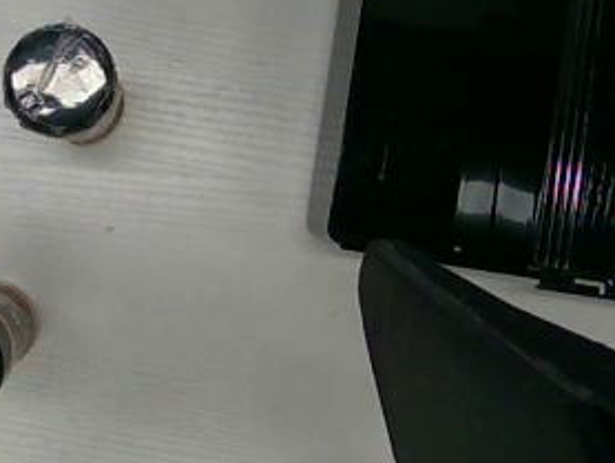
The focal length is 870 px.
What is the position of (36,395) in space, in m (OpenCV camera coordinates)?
(-0.128, 0.078, 0.401)

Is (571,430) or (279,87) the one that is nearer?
(571,430)

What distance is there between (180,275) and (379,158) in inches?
4.26

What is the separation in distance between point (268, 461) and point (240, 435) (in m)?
0.02

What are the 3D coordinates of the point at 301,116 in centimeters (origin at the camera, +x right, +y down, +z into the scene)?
(-0.4, -5.5, 41.8)

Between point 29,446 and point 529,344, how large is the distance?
34.7 cm

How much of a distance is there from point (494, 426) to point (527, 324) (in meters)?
0.01

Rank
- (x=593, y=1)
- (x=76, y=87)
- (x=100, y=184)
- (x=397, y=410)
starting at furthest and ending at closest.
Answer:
(x=593, y=1) → (x=100, y=184) → (x=76, y=87) → (x=397, y=410)

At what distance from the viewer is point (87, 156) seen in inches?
15.76

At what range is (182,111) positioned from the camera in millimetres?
408

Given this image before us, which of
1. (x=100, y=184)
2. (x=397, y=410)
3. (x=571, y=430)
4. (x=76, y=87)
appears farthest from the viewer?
(x=100, y=184)

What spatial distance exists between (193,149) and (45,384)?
0.432ft

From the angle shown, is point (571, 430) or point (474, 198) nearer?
point (571, 430)

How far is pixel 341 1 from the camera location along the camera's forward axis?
1.378 ft

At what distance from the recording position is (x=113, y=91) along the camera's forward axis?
11.97 inches

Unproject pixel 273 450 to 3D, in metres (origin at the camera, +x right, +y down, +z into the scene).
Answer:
(-0.018, 0.103, 0.422)

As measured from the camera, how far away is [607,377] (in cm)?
9.5

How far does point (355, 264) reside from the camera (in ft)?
1.39

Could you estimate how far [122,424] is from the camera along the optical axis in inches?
16.09

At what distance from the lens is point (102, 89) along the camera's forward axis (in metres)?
0.30

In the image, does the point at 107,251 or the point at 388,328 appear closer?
the point at 388,328

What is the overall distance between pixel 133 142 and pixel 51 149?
1.54 inches

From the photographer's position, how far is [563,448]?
88mm
